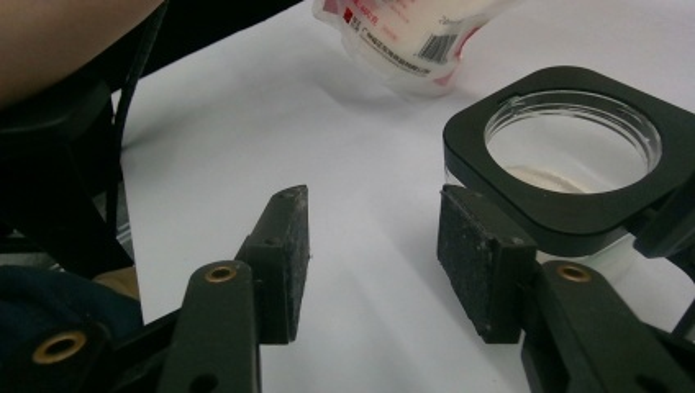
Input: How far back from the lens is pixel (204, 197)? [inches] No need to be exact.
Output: 11 in
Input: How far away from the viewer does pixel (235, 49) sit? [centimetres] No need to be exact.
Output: 43 cm
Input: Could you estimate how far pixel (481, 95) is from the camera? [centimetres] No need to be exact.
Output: 28 cm
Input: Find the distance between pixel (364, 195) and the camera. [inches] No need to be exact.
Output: 10 in
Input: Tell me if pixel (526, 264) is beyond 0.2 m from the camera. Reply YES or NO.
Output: NO
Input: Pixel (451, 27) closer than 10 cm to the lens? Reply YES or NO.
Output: NO
